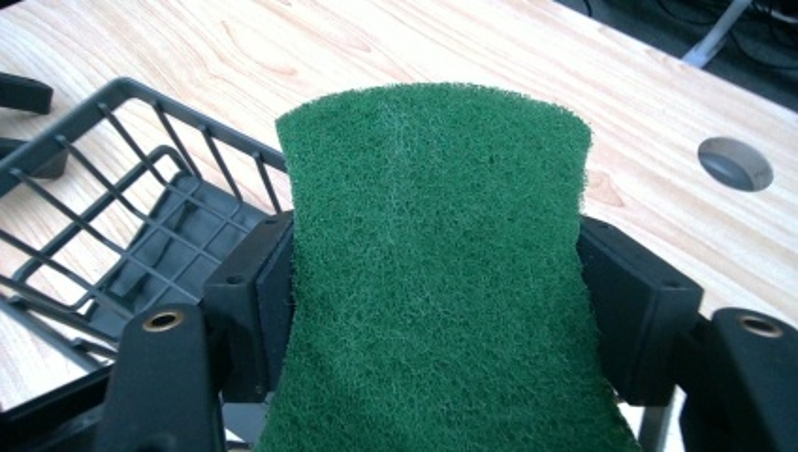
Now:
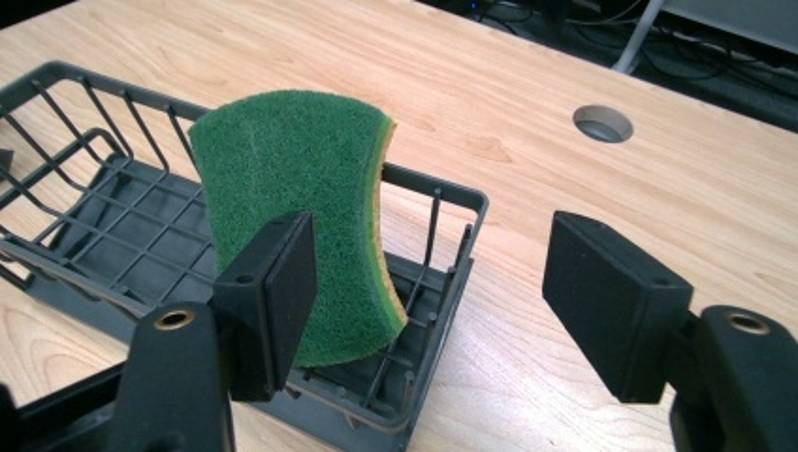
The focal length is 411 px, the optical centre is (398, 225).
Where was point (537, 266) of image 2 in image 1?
hidden
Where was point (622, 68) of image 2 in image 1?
[704, 50]
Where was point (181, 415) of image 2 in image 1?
on the gripper
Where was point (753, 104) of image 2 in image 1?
out of view
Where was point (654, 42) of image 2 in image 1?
[744, 21]
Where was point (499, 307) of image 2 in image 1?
hidden
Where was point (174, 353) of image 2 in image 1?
on the gripper
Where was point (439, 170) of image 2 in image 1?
hidden
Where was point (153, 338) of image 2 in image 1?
on the gripper
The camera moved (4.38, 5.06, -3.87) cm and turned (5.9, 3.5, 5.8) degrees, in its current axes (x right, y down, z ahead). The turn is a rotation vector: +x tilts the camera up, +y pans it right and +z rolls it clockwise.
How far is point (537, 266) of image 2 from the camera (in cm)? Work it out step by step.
Same point in image 1: hidden, so can't triangulate
Estimated depth ≈ 26.2 cm
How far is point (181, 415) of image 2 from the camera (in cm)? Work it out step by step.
Same point in image 1: it moves with the camera, so can't triangulate
Estimated depth ≈ 4.9 cm
